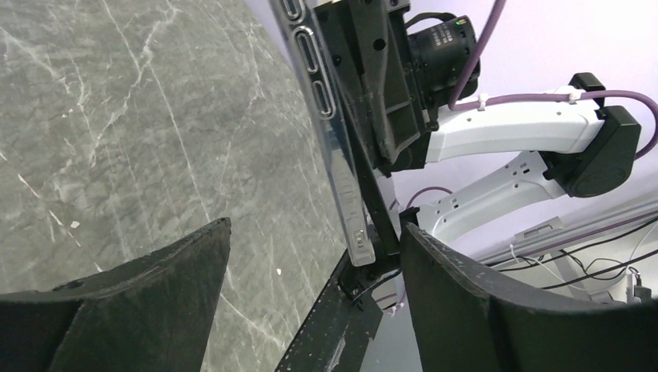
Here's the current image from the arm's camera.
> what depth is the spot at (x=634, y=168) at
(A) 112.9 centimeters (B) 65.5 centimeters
B
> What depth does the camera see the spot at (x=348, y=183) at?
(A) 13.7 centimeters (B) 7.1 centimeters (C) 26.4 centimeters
A
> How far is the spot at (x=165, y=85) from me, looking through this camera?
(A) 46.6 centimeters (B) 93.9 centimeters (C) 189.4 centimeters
A
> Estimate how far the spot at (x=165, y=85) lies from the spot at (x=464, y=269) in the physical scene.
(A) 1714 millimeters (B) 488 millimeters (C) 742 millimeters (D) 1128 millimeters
B
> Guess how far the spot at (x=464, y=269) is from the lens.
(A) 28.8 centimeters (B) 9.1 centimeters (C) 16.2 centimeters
B
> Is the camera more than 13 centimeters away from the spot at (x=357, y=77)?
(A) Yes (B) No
A
